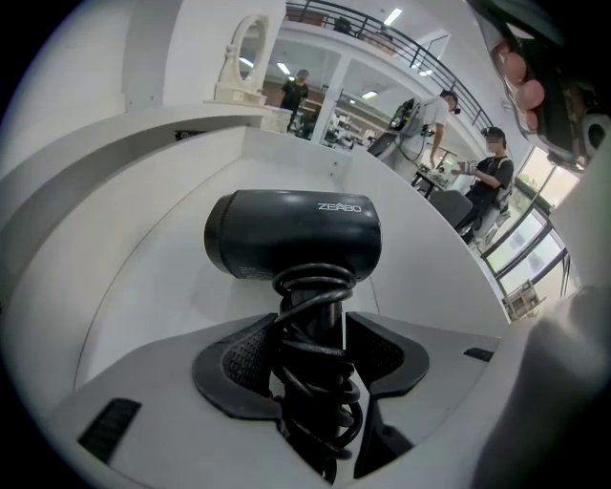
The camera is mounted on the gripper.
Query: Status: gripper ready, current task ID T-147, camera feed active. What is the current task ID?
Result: T-147
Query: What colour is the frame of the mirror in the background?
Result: The mirror's frame is white.
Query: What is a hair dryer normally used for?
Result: It is used to dry wet hair by blowing warm air.
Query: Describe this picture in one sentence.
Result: A gripper's jaws are on either side of a hair dryer with its cord wrapped around the handle, above a white surface, with people in a bright room behind.
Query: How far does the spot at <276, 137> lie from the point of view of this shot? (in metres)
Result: It's 0.316 m away.
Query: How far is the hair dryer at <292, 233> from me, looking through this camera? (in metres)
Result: That's 0.092 m.
